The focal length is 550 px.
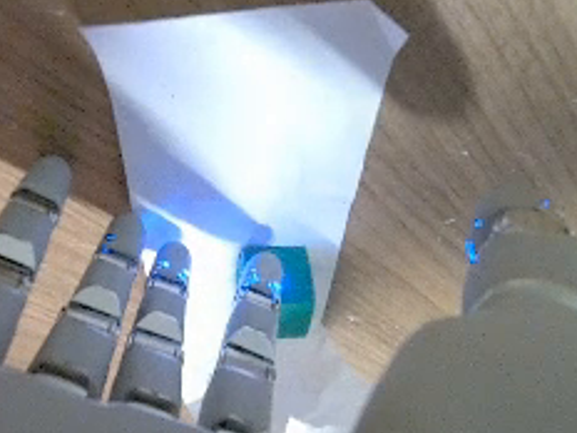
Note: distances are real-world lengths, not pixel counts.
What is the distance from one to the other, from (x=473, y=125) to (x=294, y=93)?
56mm

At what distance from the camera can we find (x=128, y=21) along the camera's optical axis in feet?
0.463

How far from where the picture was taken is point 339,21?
0.149 m

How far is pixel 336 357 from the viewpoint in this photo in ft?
0.965

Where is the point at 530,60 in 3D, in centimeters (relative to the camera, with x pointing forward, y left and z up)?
(16.5, -6.2, 3.7)

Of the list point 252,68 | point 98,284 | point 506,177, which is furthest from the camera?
point 506,177

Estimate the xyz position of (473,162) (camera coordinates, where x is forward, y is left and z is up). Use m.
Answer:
(0.193, -0.057, 0.015)

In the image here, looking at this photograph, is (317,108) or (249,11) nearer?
(249,11)

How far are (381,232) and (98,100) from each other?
0.114m

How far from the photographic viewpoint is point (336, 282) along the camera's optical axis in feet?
0.795

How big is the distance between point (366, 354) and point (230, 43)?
0.193 meters

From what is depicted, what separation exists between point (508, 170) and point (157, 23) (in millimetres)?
121

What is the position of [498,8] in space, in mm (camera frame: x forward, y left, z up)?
(152, -50, 46)

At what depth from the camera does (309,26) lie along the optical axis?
0.487 feet

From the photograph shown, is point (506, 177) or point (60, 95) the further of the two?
point (506, 177)

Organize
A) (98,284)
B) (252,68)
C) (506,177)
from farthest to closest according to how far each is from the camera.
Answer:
(506,177) → (252,68) → (98,284)

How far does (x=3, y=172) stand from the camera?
0.177m

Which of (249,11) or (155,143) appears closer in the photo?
(249,11)

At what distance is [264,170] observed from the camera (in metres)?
0.185

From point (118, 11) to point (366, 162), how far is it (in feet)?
0.291

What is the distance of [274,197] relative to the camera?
0.639 feet

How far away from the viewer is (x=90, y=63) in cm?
14.9

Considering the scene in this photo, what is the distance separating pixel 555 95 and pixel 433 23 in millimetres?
47
